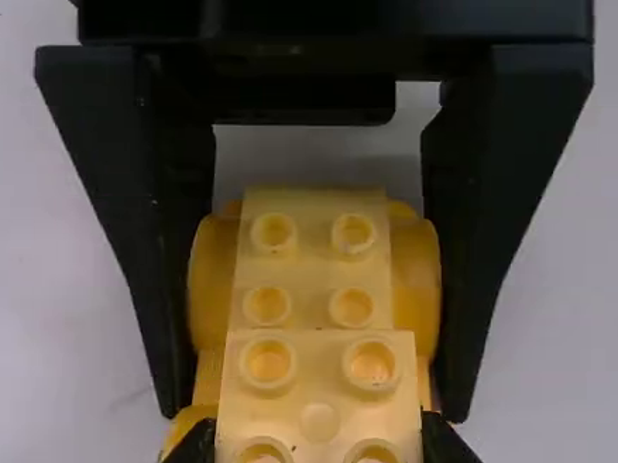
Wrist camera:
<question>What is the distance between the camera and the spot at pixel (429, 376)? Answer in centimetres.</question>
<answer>The depth is 12.1 centimetres.</answer>
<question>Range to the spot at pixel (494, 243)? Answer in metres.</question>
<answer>The spot at pixel (494, 243) sits about 0.104 metres away.</answer>
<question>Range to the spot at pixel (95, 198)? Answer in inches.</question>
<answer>Approximately 4.1 inches.</answer>
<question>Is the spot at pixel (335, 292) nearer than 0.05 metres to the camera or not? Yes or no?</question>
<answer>No.</answer>
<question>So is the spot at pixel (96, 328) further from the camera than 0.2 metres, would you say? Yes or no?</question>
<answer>No.</answer>
